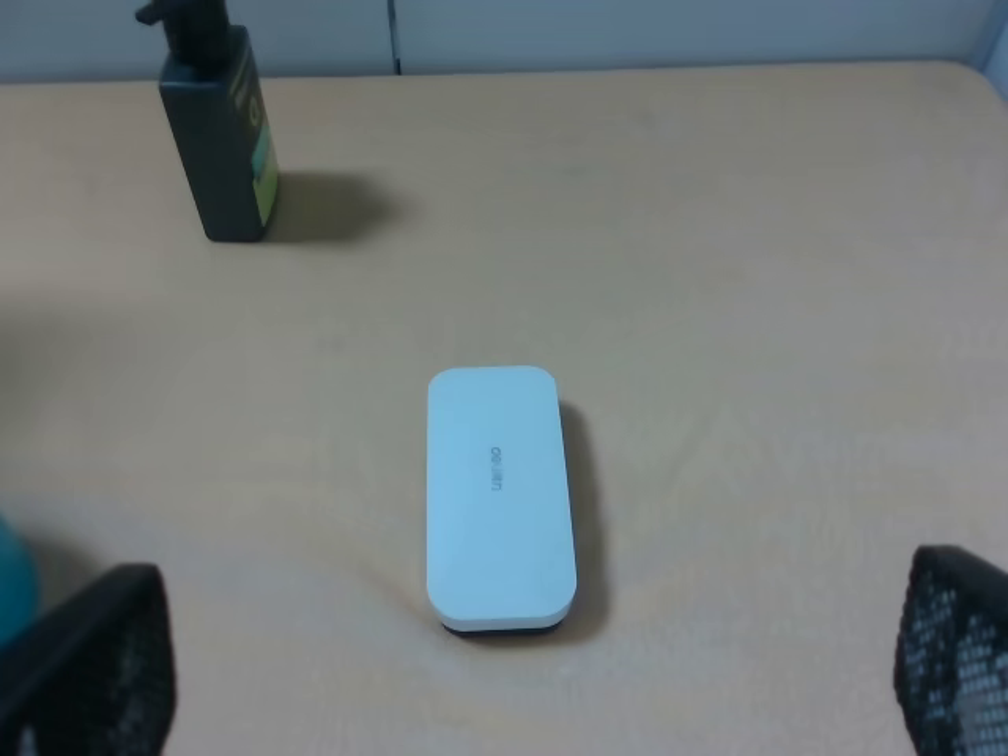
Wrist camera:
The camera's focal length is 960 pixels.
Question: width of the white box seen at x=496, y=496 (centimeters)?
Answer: In reality, the white box seen at x=496, y=496 is 5.7 centimeters wide.

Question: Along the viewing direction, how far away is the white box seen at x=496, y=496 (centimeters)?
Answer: The white box seen at x=496, y=496 lies at roughly 38.5 centimeters from the camera.

